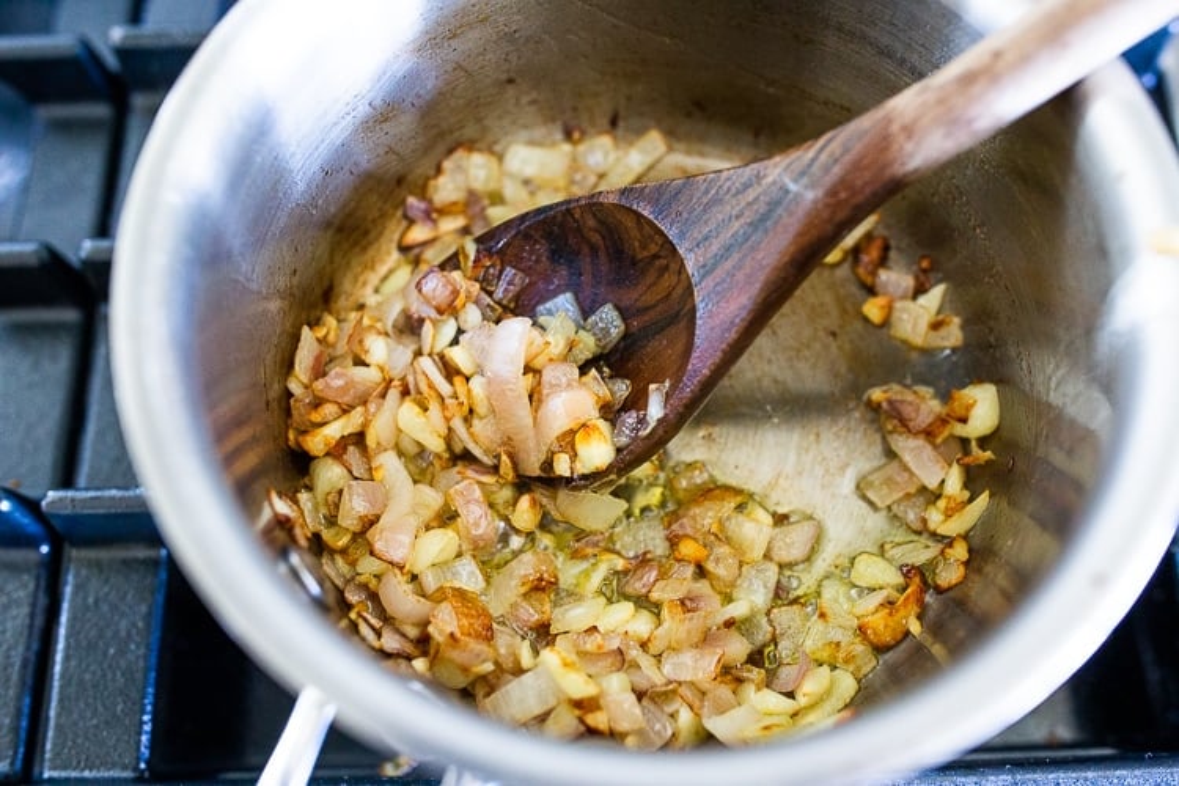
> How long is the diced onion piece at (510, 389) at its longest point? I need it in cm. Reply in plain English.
Estimated 3.1 cm.
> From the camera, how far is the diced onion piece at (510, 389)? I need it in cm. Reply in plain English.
Its depth is about 35.4 cm.
